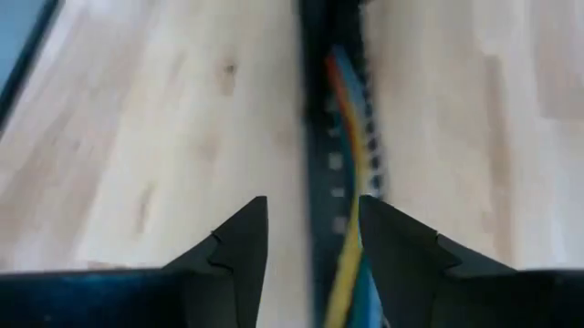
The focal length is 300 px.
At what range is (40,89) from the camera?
23.7cm

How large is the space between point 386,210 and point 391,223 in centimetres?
1.1

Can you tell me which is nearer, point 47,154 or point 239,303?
point 239,303

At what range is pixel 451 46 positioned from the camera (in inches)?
9.85

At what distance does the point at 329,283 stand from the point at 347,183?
0.069 metres

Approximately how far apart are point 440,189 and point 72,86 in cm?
29.9

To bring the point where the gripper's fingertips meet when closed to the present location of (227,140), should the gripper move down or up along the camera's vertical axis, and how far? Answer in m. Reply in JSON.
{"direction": "up", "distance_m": 0.035}

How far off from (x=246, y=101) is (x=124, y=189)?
0.367 ft

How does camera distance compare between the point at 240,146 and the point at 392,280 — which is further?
the point at 240,146

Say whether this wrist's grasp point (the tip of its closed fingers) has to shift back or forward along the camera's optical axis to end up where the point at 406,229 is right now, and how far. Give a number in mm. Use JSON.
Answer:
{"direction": "back", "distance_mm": 32}

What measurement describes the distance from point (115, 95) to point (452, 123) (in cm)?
26.8

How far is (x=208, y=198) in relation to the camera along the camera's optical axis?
21.3cm

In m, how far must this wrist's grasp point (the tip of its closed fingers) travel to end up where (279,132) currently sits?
0.125

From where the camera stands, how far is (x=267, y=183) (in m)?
0.215

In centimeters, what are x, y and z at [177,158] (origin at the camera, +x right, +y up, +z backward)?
(-8.4, 0.3, -22.0)

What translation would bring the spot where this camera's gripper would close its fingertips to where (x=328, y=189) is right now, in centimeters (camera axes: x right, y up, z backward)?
(1.8, 0.0, -10.2)

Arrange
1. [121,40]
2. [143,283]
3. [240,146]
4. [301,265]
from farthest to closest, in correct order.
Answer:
[121,40] > [240,146] > [301,265] > [143,283]

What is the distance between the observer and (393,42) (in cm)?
25.2

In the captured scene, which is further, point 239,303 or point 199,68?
point 199,68

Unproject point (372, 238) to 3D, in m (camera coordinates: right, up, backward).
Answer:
(0.026, -0.024, -0.092)

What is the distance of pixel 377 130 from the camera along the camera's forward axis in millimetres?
225

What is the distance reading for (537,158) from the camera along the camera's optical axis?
0.219 metres

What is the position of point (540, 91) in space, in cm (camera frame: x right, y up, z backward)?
(20.3, 5.8, -23.6)

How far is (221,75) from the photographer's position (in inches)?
9.44

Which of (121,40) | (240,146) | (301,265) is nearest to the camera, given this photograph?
(301,265)

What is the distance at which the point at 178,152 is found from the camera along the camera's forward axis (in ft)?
0.728

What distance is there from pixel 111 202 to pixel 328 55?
7.80 inches
